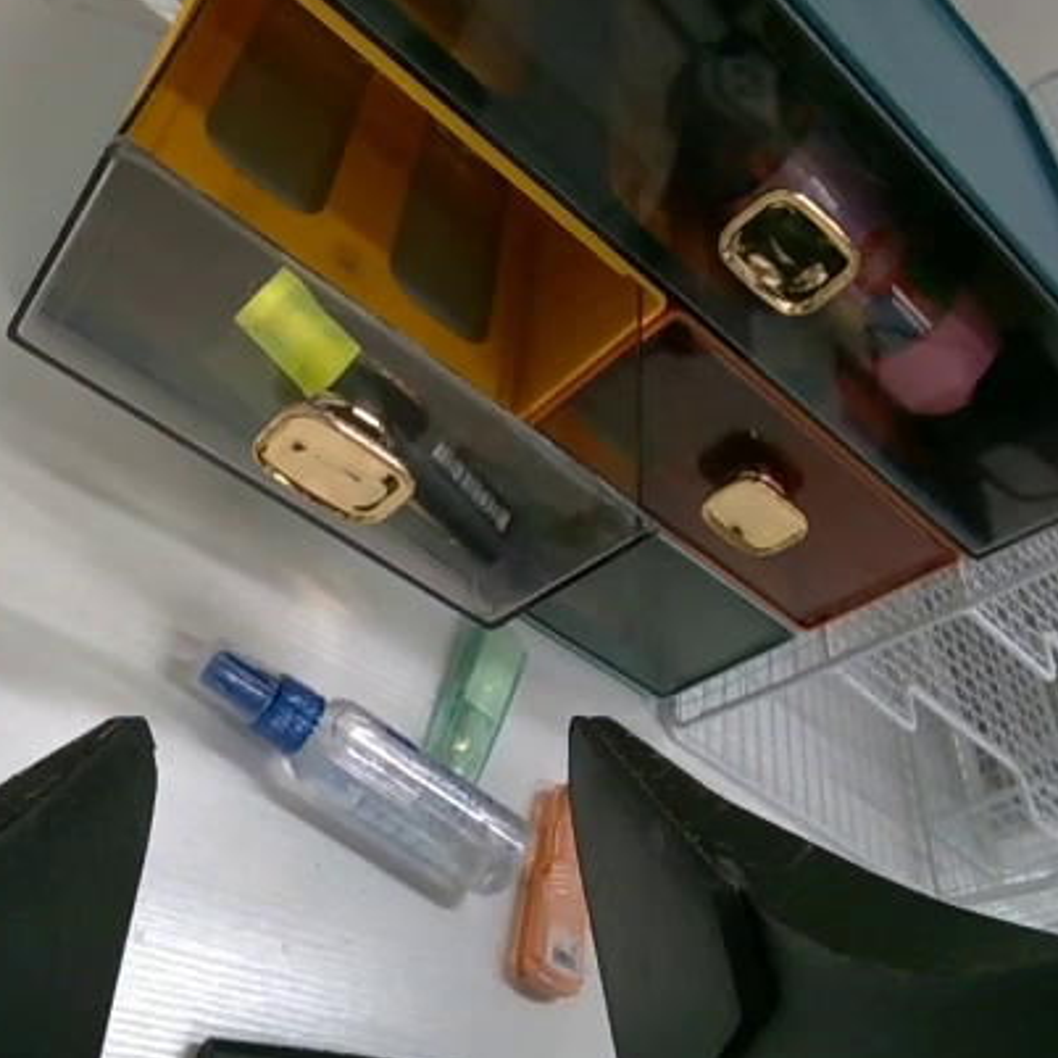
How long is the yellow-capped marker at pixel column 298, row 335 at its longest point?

3.3 cm

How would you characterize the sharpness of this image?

Somewhat soft and slightly blurry.

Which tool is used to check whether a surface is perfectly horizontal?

A spirit level.

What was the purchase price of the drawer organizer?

The photo cannot show its price.

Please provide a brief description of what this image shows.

A gripper's dark fingers frame a white surface holding a clear bottle with a blue top and two small plastic items, beside a multicolored drawer organizer with one drawer open and a white wire rack.

